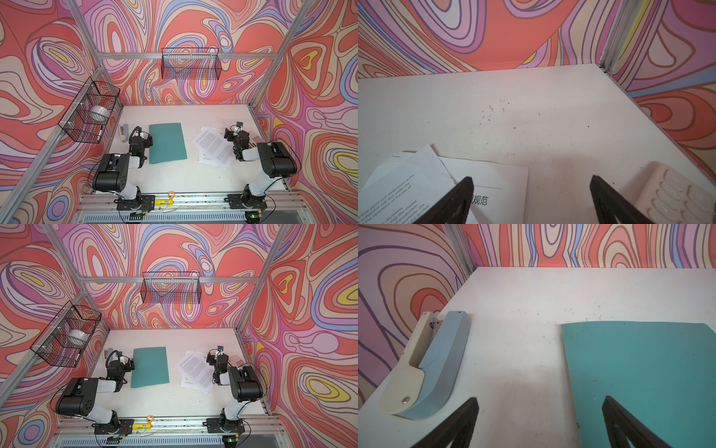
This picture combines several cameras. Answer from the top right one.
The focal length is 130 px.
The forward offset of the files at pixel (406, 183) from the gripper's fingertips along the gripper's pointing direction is 4.8 cm.
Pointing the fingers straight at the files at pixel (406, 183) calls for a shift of 16.2 cm left and 6.7 cm down.
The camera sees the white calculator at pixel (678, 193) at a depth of 13.8 cm.
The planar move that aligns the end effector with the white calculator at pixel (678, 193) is 16.5 cm right and 5.0 cm down.
